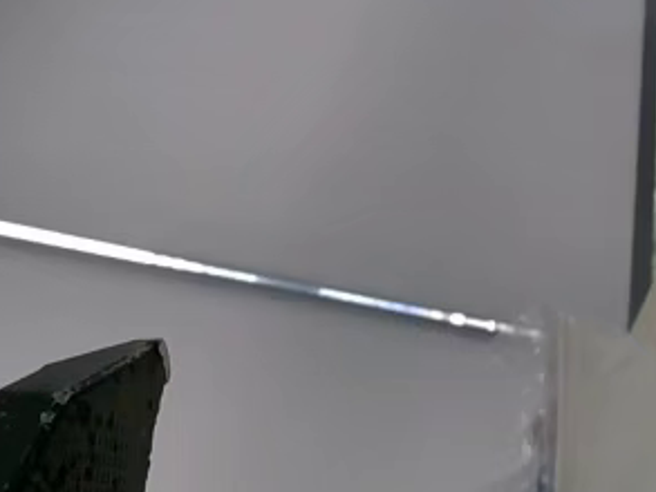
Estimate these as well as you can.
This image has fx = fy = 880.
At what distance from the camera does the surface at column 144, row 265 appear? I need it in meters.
1.202 meters
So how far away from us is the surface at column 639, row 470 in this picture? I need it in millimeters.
585 millimeters
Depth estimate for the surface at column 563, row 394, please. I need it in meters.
0.633 meters
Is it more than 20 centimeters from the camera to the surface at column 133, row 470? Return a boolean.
False
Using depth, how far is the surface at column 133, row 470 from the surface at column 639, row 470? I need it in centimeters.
56.3 centimeters
